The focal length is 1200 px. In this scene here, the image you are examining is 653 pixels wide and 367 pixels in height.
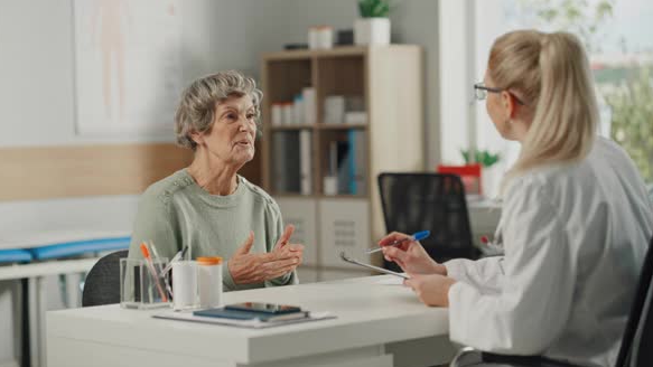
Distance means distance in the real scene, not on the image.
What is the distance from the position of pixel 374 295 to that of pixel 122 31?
3828mm

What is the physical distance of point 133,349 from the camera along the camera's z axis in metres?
2.44

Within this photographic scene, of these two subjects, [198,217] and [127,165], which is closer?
[198,217]

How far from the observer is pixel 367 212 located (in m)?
6.26

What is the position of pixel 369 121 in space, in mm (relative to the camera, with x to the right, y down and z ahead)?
(222, -325, 6244)

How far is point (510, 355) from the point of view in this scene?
93.3 inches

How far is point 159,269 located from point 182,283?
130 mm

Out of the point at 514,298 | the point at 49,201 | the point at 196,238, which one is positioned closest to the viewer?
the point at 514,298

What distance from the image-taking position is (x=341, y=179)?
21.0 ft

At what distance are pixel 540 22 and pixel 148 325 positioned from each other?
176 inches

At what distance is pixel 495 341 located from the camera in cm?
233

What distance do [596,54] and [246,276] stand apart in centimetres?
370

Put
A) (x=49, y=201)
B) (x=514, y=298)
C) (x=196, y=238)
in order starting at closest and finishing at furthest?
(x=514, y=298)
(x=196, y=238)
(x=49, y=201)

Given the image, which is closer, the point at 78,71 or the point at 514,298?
the point at 514,298

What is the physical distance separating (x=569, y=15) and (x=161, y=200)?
3.66m

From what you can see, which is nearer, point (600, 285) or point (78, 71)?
point (600, 285)

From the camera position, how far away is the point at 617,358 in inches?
92.1

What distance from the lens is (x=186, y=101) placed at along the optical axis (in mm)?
3438

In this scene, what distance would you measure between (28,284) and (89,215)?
2.42 feet

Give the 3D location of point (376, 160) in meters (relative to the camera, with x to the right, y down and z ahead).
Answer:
(0.26, -0.12, 6.27)

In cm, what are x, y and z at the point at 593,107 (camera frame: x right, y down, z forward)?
(53, -15, 239)

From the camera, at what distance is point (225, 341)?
2.23 meters

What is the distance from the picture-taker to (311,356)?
7.65ft
